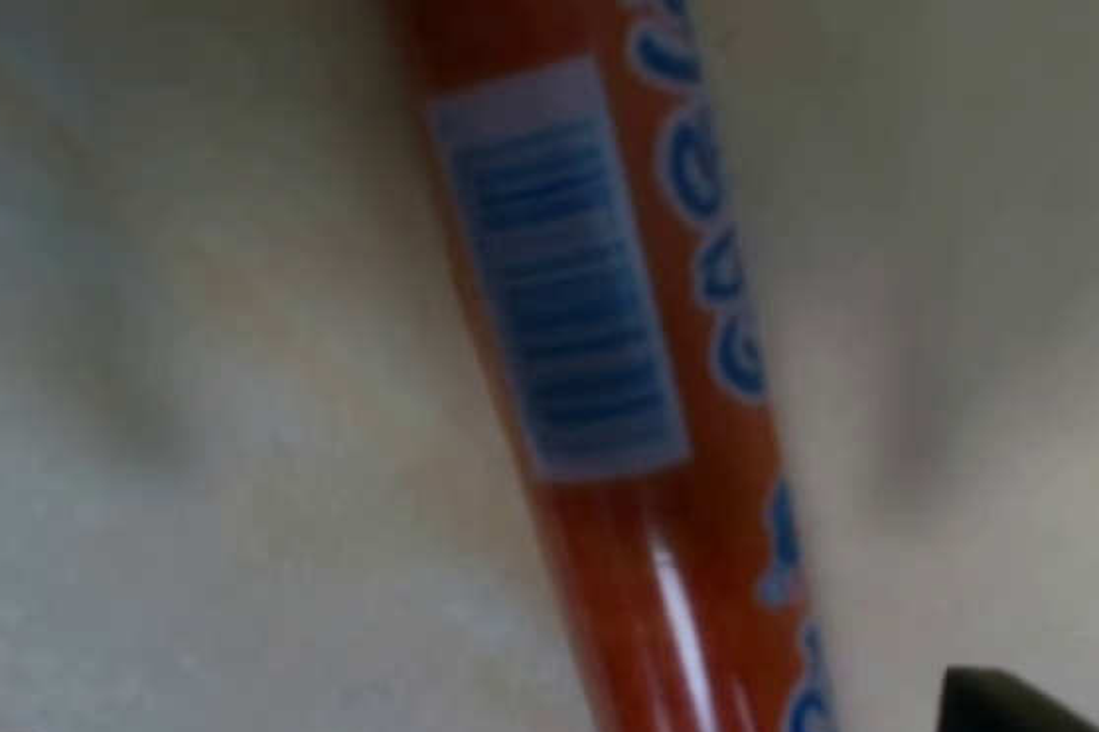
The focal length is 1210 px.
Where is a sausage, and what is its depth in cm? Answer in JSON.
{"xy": [640, 513], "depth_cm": 12.1}
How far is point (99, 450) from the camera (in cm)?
14.8
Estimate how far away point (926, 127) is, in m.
0.131
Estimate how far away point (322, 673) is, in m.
0.159
